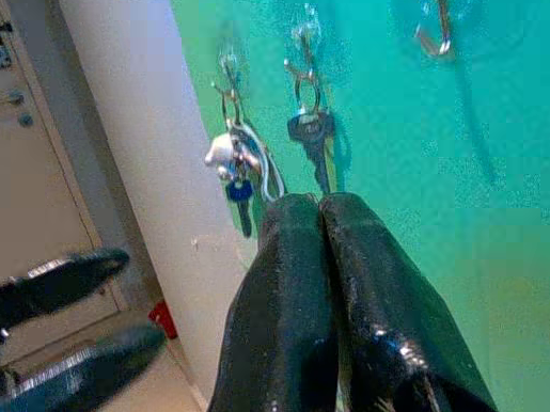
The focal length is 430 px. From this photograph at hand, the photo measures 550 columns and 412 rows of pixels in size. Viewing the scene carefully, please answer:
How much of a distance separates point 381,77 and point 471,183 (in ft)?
0.17

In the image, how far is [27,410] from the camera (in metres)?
0.15

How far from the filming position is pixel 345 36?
0.17 meters

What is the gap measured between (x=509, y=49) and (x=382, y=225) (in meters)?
0.08

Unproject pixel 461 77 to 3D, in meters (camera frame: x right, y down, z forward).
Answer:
(0.059, -0.041, 0.134)

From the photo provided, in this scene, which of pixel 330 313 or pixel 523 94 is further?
pixel 523 94

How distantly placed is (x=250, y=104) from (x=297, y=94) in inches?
2.41

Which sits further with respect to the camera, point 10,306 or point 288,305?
point 10,306

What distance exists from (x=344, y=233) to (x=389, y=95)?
0.344 ft

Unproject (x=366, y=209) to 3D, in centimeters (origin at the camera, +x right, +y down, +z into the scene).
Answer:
(1.8, 0.1, 8.6)

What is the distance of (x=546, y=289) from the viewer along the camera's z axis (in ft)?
0.45

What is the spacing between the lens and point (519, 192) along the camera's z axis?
0.435 feet

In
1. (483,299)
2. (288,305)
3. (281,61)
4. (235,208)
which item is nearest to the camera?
(288,305)

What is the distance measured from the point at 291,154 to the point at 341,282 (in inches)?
7.23

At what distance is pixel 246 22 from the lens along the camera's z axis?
9.45 inches

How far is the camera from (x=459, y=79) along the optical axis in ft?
0.44

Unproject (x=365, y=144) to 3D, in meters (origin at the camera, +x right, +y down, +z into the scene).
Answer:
(0.040, -0.027, 0.189)

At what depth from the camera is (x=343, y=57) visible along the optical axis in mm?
179

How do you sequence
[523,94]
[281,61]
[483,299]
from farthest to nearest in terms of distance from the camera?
1. [281,61]
2. [483,299]
3. [523,94]

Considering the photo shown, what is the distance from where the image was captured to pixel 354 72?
0.18m

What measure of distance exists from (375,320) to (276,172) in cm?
21.9

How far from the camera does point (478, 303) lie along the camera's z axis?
164mm
